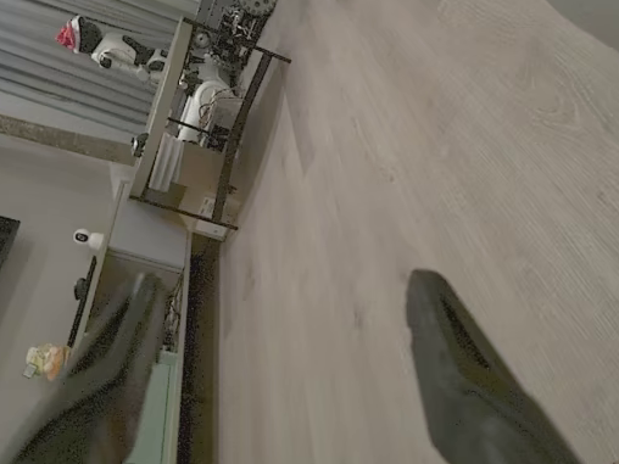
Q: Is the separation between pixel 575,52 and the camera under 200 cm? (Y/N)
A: Y
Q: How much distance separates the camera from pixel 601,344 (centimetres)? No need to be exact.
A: 67 cm
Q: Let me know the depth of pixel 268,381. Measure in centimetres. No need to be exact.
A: 167 cm
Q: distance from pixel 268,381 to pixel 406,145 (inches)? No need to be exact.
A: 31 in
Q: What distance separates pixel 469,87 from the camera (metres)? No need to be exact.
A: 1.06 m
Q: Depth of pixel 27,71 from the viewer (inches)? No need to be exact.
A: 145 in
